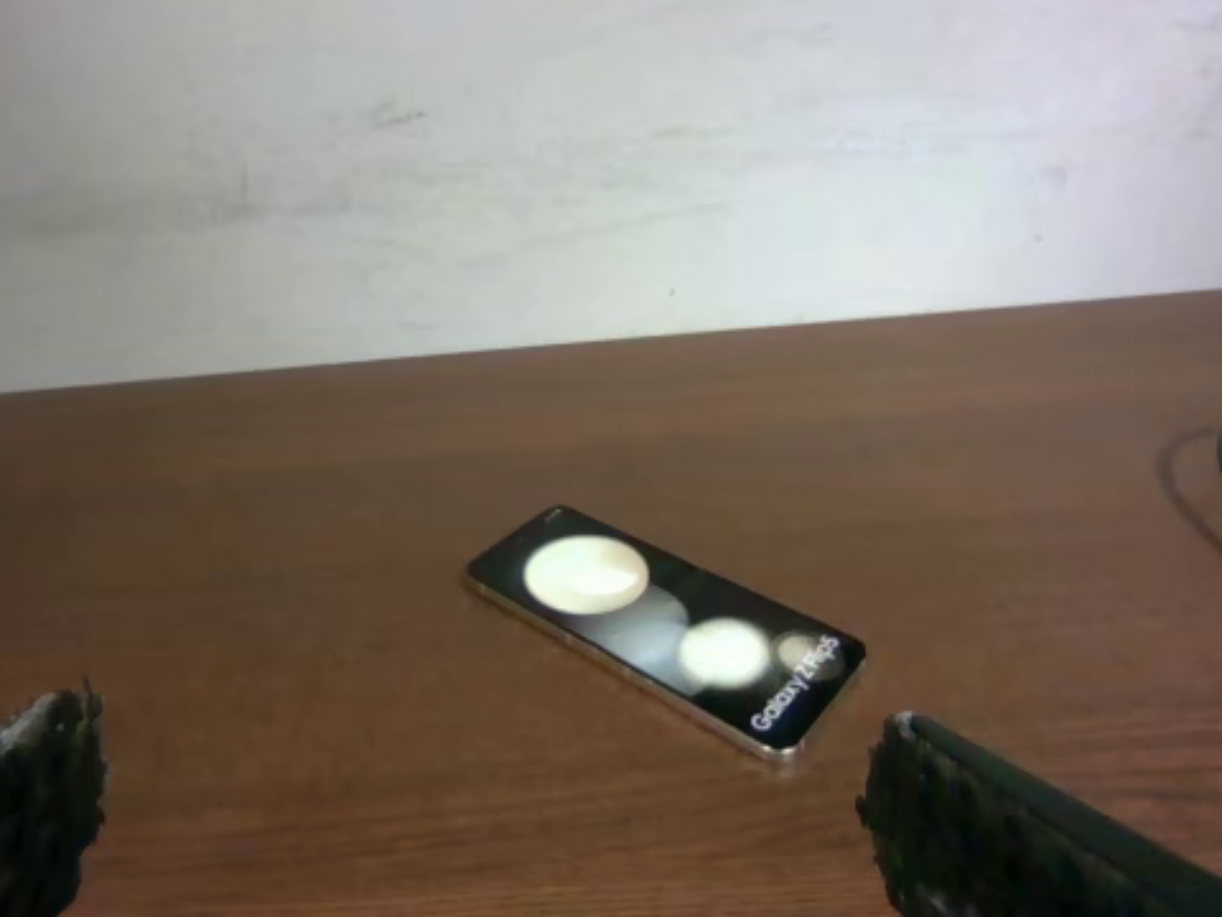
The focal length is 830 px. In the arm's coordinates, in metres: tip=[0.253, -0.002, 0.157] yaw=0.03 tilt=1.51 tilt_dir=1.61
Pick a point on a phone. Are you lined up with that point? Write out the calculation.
Phone: at (749, 666)
Where the gripper would land if lowered vertically: below the image
Offset right in the image ≈ 0.083 m
Offset up in the image ≈ 0.176 m
Image right, in the arm's axes = (cos(yaw), sin(yaw)) = (cos(0.03), sin(0.03)) = (1.000, 0.030)
Image up, in the arm's axes = (-sin(yaw), cos(yaw)) = (-0.030, 1.000)
Move = offset right × image right + offset up × image up = 0.083 × (1.000, 0.030) + 0.176 × (-0.030, 1.000) = (0.078, 0.178) m
Goal = tip + move = (0.253, -0.002) + (0.078, 0.178) = (0.331, 0.176) m
Distance to move = √(0.078² + 0.178²) = 0.194 m
Lined up (within 0.02 m)? 0.194 ≥ 0.02, so no
